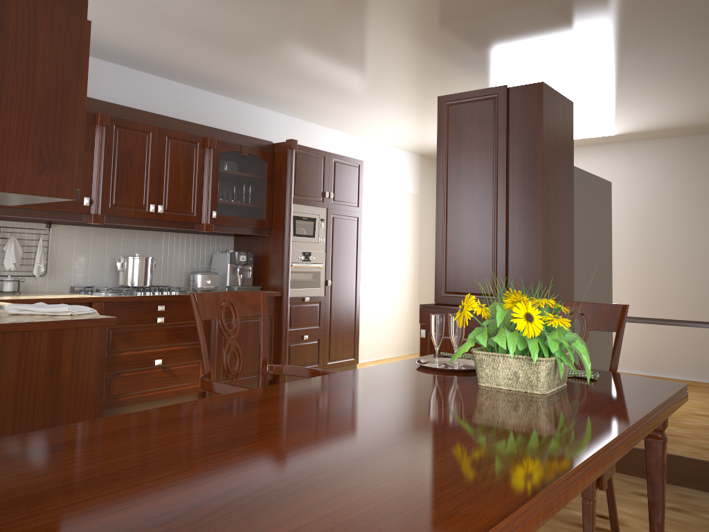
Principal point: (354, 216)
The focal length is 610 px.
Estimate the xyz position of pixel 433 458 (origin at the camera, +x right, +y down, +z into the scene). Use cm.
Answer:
(12, 36, 91)

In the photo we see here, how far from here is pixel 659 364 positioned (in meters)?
6.25

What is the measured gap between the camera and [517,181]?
3.80 meters

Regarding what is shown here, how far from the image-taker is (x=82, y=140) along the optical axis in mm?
2326

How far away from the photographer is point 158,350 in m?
3.98

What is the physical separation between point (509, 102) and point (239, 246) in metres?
2.56

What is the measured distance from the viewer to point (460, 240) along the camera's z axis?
3.98 metres

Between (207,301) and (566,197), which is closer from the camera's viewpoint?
(207,301)

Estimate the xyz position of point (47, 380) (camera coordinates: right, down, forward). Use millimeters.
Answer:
(-1091, 581, 2175)

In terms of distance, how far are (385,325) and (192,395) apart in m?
3.15

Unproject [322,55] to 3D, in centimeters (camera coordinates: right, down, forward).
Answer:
(-22, -109, 412)

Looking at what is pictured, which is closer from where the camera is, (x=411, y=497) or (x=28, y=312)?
(x=411, y=497)

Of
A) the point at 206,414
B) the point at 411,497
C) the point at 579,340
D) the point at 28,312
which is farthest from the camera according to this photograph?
the point at 28,312

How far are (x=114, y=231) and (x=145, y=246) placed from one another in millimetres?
279

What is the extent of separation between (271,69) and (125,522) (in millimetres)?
4068

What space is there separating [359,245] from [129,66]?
250cm

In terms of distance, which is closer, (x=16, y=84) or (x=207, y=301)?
(x=207, y=301)

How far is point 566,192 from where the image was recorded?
4.03 metres

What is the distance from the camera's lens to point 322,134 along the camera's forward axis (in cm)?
623

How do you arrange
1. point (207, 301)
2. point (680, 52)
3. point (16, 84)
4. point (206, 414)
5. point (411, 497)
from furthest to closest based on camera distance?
point (680, 52)
point (16, 84)
point (207, 301)
point (206, 414)
point (411, 497)

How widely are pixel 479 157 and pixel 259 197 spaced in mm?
1836

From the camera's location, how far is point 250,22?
359 cm

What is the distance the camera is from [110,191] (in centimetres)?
387
